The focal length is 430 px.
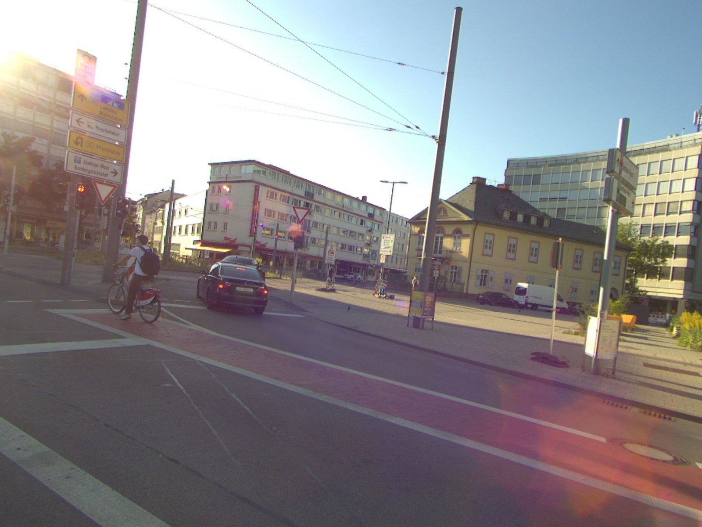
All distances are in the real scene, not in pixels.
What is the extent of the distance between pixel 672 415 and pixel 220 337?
8.36m

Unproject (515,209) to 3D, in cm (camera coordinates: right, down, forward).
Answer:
(2053, -649, 5574)

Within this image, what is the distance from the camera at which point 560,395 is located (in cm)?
801

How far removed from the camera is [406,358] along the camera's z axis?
942 cm

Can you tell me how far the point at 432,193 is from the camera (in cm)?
1523

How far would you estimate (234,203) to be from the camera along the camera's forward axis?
218 ft

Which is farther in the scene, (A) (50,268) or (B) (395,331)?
(A) (50,268)

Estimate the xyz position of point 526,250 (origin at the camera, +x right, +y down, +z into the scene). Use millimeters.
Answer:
(21490, -1437, 54580)

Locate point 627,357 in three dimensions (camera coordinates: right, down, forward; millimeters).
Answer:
(8602, 2828, 13943)

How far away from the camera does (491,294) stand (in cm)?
4280

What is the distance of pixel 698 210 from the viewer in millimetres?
67228

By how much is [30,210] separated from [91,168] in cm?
4377

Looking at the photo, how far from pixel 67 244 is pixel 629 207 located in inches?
1578

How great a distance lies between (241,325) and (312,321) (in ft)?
11.5

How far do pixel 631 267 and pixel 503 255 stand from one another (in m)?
23.6

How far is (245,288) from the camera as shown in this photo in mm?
12384

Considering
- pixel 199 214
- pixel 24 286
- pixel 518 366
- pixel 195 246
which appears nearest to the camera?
pixel 518 366

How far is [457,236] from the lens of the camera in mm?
52836

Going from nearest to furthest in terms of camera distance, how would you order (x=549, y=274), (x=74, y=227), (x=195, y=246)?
(x=74, y=227) < (x=549, y=274) < (x=195, y=246)

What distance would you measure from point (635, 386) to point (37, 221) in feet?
182

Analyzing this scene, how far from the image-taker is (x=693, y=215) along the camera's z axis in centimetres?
6643

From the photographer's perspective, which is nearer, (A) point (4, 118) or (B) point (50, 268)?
(B) point (50, 268)

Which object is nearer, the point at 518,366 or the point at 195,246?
the point at 518,366
